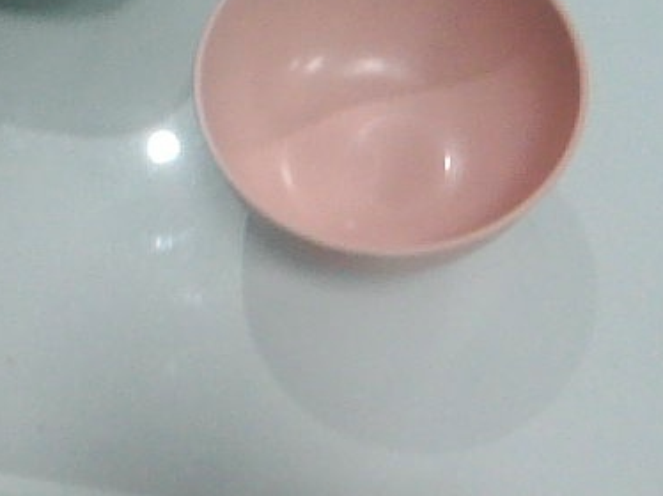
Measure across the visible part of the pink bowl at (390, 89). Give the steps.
Real size ≈ 13.4 cm
Opposite edges: (197, 99), (584, 99)
Size in the image = 584 − 197 = 387 px
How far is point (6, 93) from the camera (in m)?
0.372
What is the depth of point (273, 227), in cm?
29.3
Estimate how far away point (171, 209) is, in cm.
35.6
